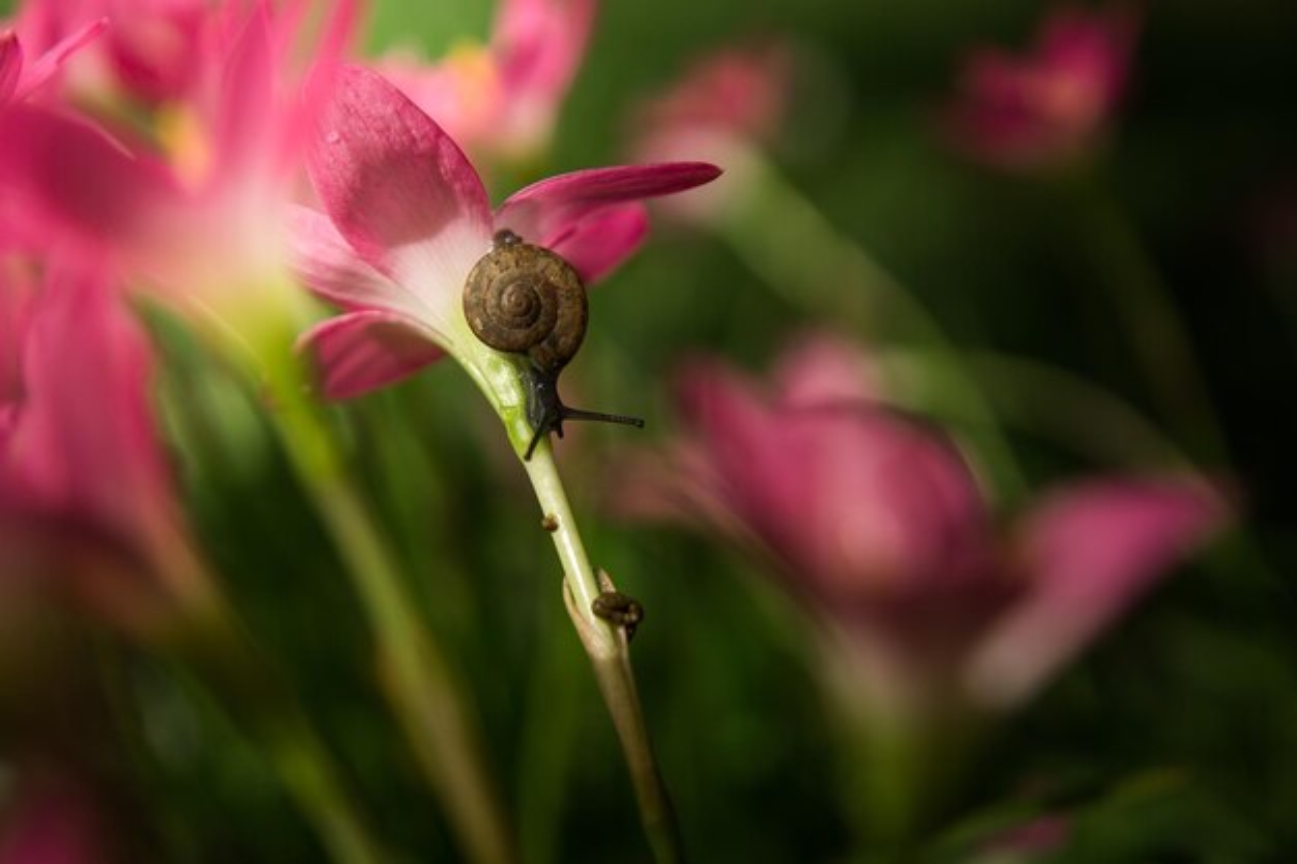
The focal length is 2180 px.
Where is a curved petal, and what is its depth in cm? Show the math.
Location: (1088, 572)
Edges: (972, 688), (1194, 479)
Size in the image = √((1194 - 972)² + (688 - 479)²) = 305 px
True size ≈ 3.6 cm
Distance from the camera = focal length · true size / size in the image = 2180 · 3.6 / 305 = 25.7 cm
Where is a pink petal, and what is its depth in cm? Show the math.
Location: (842, 494)
Edges: (686, 409), (978, 568)
Size in the image = √((978 - 686)² + (568 - 409)²) = 332 px
True size ≈ 3.8 cm
Distance from the camera = focal length · true size / size in the image = 2180 · 3.8 / 332 = 25.0 cm
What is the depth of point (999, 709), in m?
0.261
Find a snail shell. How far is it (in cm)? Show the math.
Location: (527, 303)
Edges: (485, 255), (572, 355)
Size in the image = √((572 - 485)² + (355 - 255)²) = 133 px
True size ≈ 1.0 cm
Distance from the camera = focal length · true size / size in the image = 2180 · 1.0 / 133 = 16.4 cm
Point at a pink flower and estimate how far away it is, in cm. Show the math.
Location: (910, 533)
Edges: (649, 454), (1126, 608)
Size in the image = √((1126 - 649)² + (608 - 454)²) = 501 px
True size ≈ 5.8 cm
Distance from the camera = focal length · true size / size in the image = 2180 · 5.8 / 501 = 25.2 cm
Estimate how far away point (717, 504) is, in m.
0.244
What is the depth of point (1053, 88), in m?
0.344
